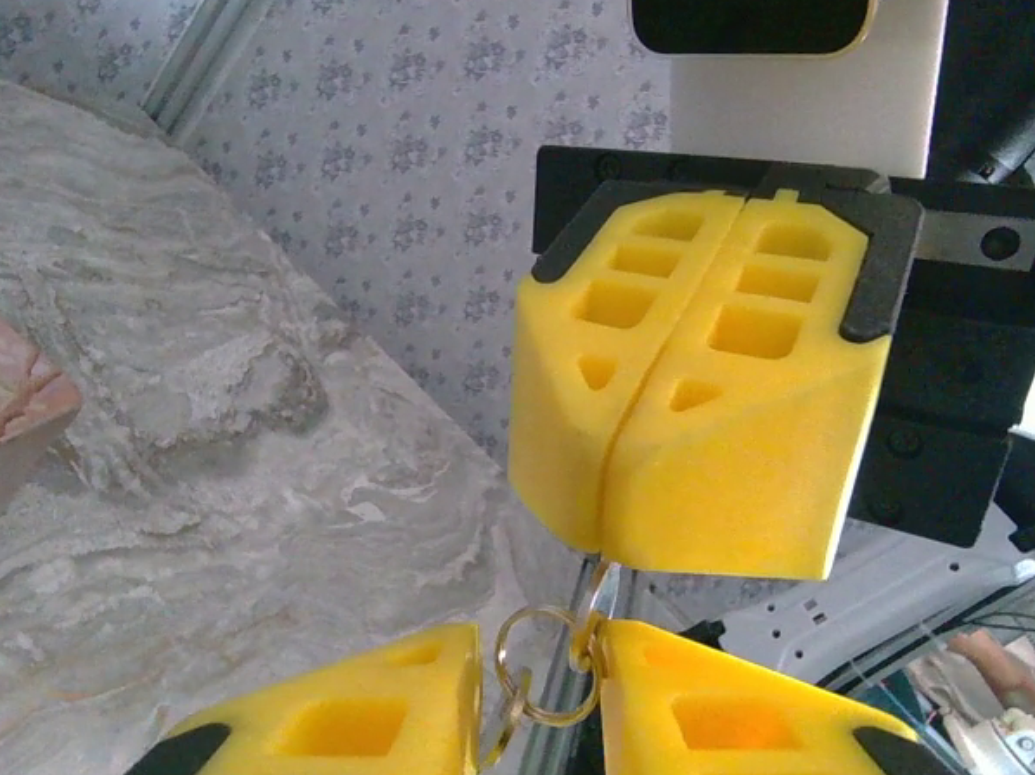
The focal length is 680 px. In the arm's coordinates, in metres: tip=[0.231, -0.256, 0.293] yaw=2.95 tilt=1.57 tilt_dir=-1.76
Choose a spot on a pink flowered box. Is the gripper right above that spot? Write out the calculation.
Pink flowered box: at (23, 402)
Where the gripper would land: (538, 659)
Offset right in the image ≈ -0.136 m
Offset up in the image ≈ 0.192 m
Image right, in the arm's axes = (cos(yaw), sin(yaw)) = (cos(2.95), sin(2.95)) = (-0.982, 0.190)
Image up, in the arm's axes = (-sin(yaw), cos(yaw)) = (-0.190, -0.982)
Move = offset right × image right + offset up × image up = -0.136 × (-0.982, 0.190) + 0.192 × (-0.190, -0.982) = (0.097, -0.214) m
New position = tip + move = (0.231, -0.256) + (0.097, -0.214) = (0.328, -0.470) m
Distance to move = √(0.097² + (-0.214)²) = 0.235 m
Lined up (within 0.02 m)? 0.235 ≥ 0.02, so no
